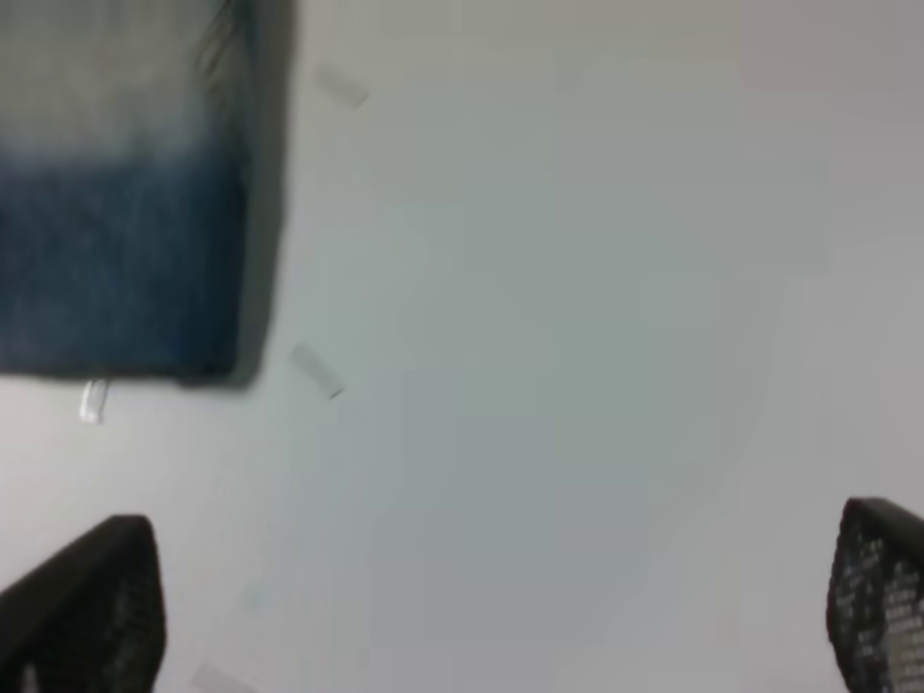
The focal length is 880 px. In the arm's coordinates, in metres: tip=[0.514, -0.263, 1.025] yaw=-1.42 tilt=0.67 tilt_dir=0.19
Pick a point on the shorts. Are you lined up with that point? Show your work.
Shorts: at (117, 189)
Spot straight below the gripper: (467, 587)
Offset right in the image ~ -0.148 m
Offset up in the image ~ 0.164 m
Image right, in the arm's axes = (cos(yaw), sin(yaw)) = (cos(-1.42), sin(-1.42)) = (0.150, -0.989)
Image up, in the arm's axes = (-sin(yaw), cos(yaw)) = (0.989, 0.150)
Move = offset right * image right + offset up * image up = -0.148 * (0.150, -0.989) + 0.164 * (0.989, 0.150) = (0.140, 0.171) m
New position = tip + move = (0.514, -0.263) + (0.140, 0.171) = (0.654, -0.092) m
Distance to move = sqrt(0.140**2 + 0.171**2) = 0.221 m
Lined up (within 0.02 m)? 0.221 >= 0.02, so no
